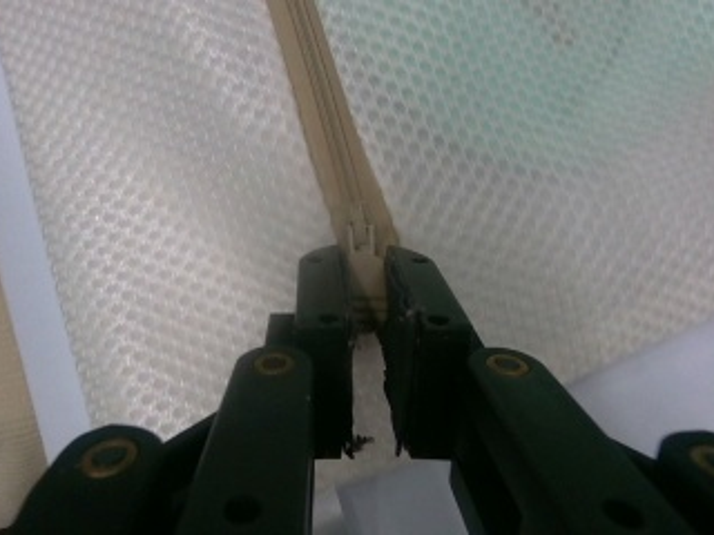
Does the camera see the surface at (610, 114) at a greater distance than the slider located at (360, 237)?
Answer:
Yes.
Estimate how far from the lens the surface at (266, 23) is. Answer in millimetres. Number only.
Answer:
139
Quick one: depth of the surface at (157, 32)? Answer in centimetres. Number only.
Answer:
13.6
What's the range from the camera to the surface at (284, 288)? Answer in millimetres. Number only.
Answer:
116
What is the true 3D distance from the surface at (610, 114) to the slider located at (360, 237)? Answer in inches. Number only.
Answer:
3.6
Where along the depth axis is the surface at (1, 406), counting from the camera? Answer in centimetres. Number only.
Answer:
17.4
